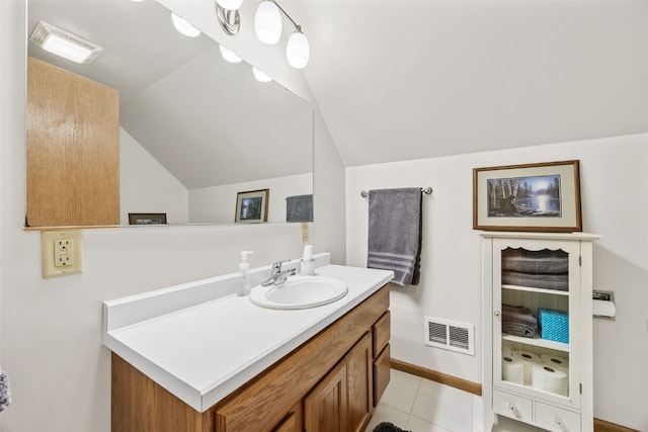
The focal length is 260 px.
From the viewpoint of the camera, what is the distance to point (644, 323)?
49.7 inches

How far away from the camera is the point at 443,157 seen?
1710 millimetres

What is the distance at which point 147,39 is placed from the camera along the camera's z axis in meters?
0.95

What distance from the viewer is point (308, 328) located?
80 cm

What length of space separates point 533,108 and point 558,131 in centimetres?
19

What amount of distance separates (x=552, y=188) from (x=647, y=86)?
524 mm

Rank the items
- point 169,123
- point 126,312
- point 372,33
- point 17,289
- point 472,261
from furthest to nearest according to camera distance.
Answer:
point 472,261 → point 372,33 → point 169,123 → point 126,312 → point 17,289

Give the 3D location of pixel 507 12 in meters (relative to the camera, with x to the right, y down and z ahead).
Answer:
(0.76, -0.84, 1.09)

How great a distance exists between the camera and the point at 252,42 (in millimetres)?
1314

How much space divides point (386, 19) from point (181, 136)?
1.08 meters

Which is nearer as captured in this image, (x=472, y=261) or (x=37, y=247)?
(x=37, y=247)

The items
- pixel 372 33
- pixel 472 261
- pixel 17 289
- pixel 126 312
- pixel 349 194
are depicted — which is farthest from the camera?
pixel 349 194

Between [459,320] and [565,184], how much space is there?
0.97 metres

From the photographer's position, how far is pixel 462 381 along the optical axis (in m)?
1.69

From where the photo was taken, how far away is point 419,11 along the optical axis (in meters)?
1.20

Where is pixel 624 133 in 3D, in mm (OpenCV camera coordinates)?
(1453, -402, 1281)

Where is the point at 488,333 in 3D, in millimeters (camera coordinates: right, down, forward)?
(864, 616, 1390)

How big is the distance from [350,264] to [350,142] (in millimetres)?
925

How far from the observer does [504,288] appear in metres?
1.39

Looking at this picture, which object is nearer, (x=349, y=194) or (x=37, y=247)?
(x=37, y=247)

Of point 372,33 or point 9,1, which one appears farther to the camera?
point 372,33

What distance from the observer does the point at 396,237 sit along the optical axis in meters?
1.82

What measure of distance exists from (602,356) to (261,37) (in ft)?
7.32
